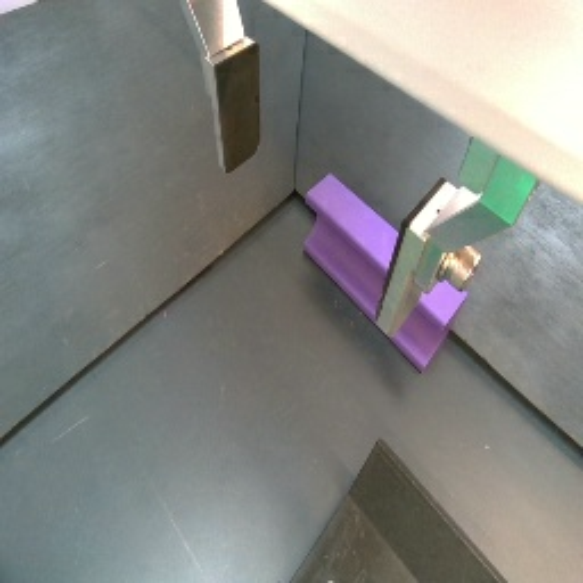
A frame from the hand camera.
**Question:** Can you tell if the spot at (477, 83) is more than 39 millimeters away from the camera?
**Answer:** Yes

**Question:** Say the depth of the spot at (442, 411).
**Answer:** It's 29.7 centimeters away.

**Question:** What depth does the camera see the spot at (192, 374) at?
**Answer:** 31.2 centimeters.

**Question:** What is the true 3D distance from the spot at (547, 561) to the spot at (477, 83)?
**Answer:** The distance is about 29.0 centimeters.

